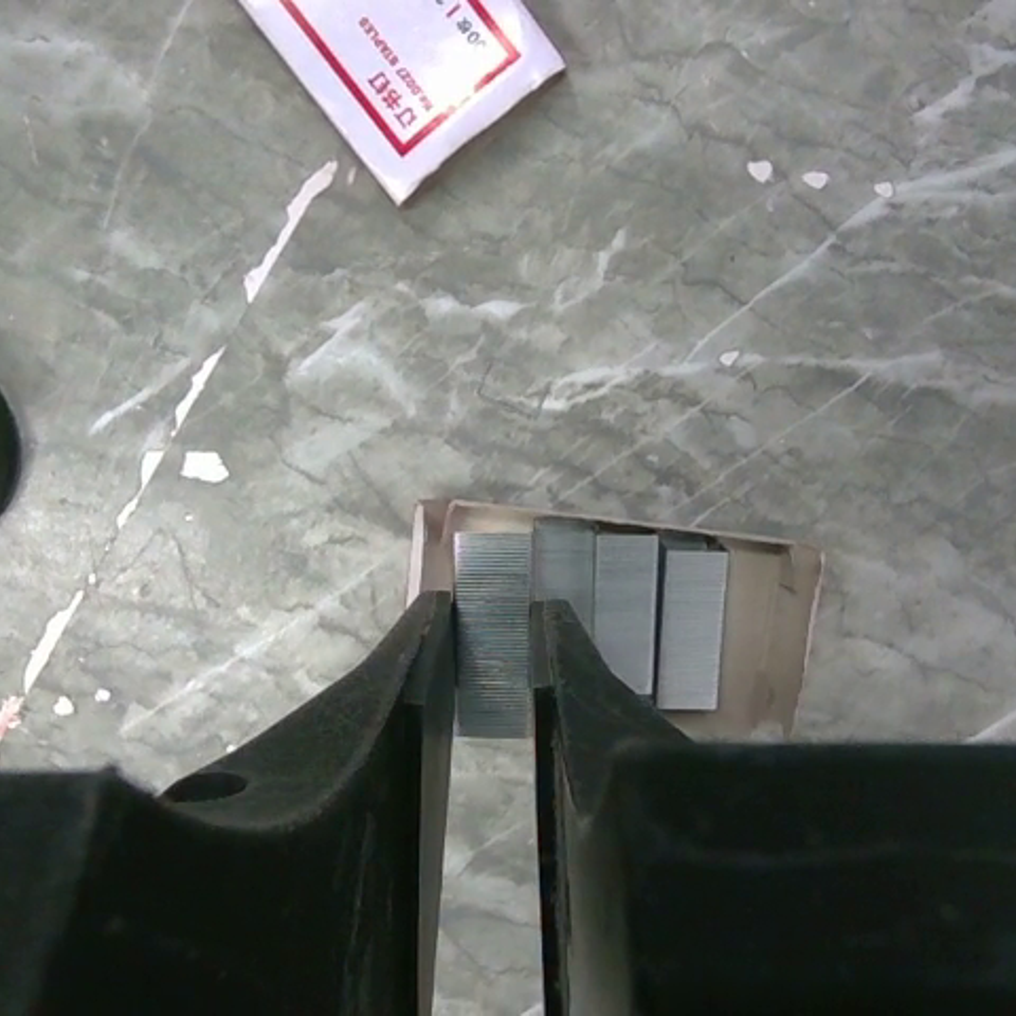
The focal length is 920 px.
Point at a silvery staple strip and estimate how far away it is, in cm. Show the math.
Location: (487, 551)
Opposite edges: (493, 534), (493, 737)
Size in the image = 737 - 534 = 203 px
Actual size ≈ 3.3 cm
Distance from the camera = focal length * actual size / size in the image = 920 * 3.3 / 203 = 15.0 cm
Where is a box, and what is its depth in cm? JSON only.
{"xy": [775, 570], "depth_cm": 18.7}
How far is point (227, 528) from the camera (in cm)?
18.4
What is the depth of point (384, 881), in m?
0.075
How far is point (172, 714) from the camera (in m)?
0.191
